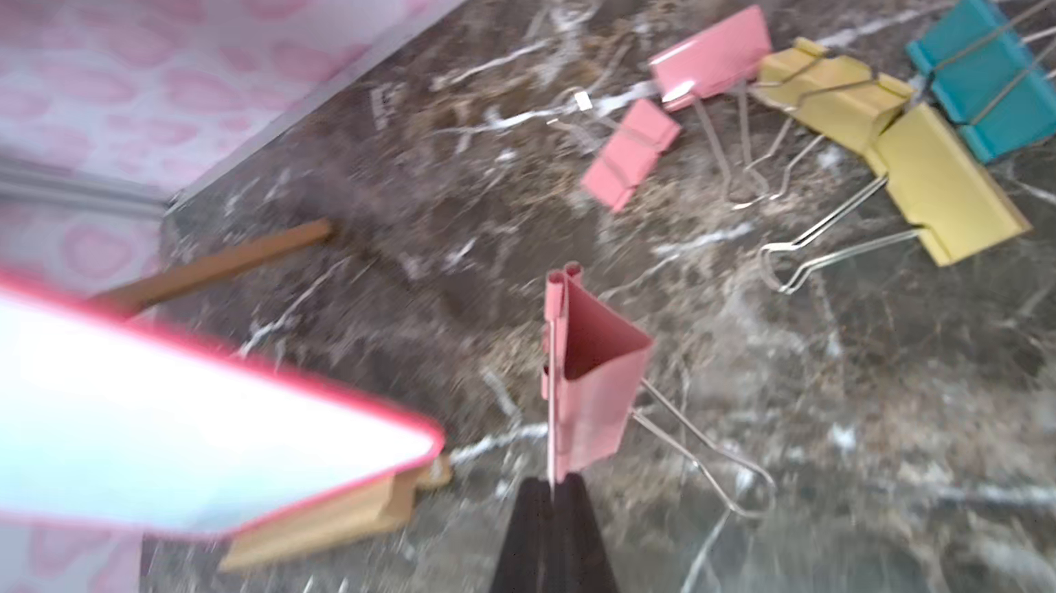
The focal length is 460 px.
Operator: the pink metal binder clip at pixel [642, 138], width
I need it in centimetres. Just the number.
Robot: 2.6
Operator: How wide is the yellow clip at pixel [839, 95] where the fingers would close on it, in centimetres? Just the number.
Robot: 3.2
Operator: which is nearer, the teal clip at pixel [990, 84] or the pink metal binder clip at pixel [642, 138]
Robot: teal clip
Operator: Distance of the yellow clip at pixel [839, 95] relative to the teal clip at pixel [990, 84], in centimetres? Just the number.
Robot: 4.5
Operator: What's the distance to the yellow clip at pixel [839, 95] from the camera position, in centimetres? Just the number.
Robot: 17.6
